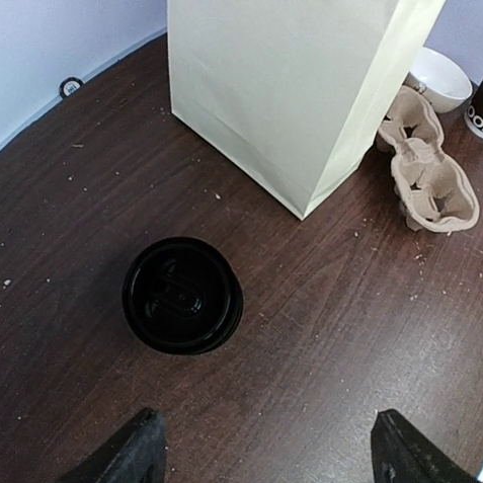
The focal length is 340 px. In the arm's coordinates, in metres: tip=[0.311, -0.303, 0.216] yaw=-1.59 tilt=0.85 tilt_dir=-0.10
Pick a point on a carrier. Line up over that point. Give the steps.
Carrier: at (429, 162)
Going straight down, the gripper lands at: (249, 408)
Offset right in the image ≈ 0.202 m
Offset up in the image ≈ 0.257 m
Image right, in the arm's axes = (cos(yaw), sin(yaw)) = (cos(-1.59), sin(-1.59)) = (-0.019, -1.000)
Image up, in the arm's axes = (-sin(yaw), cos(yaw)) = (1.000, -0.019)
Move = offset right × image right + offset up × image up = 0.202 × (-0.019, -1.000) + 0.257 × (1.000, -0.019) = (0.253, -0.207) m
Goal = tip + move = (0.311, -0.303) + (0.253, -0.207) = (0.564, -0.510) m
Distance to move = √(0.253² + (-0.207)²) = 0.327 m
Lined up before the move (within 0.02 m)? 0.327 ≥ 0.02, so no
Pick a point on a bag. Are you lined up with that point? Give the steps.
Bag: at (288, 92)
Going straight down, the gripper lands at: (249, 408)
Offset right in the image ≈ 0.018 m
Offset up in the image ≈ 0.217 m
Image right, in the arm's axes = (cos(yaw), sin(yaw)) = (cos(-1.59), sin(-1.59)) = (-0.019, -1.000)
Image up, in the arm's axes = (-sin(yaw), cos(yaw)) = (1.000, -0.019)
Move = offset right × image right + offset up × image up = 0.018 × (-0.019, -1.000) + 0.217 × (1.000, -0.019) = (0.217, -0.022) m
Goal = tip + move = (0.311, -0.303) + (0.217, -0.022) = (0.528, -0.325) m
Distance to move = √(0.217² + (-0.022)²) = 0.218 m
Lined up (within 0.02 m)? 0.218 ≥ 0.02, so no
